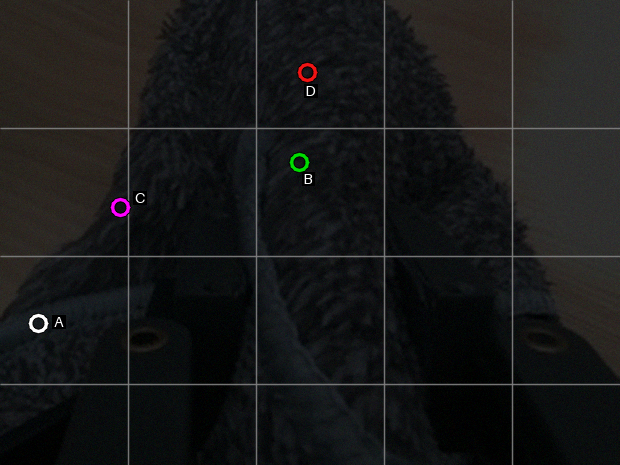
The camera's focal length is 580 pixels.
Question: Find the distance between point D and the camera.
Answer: 10.5 cm.

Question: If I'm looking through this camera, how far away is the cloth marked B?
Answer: Its depth is about 9.1 cm.

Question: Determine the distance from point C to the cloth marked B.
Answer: approx 3.5 cm

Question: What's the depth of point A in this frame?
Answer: Roughly 8.7 cm from the viewpoint.

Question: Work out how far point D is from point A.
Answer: Straight line: 6.3 cm.

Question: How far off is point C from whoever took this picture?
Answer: Point C sits about 10.1 cm away.

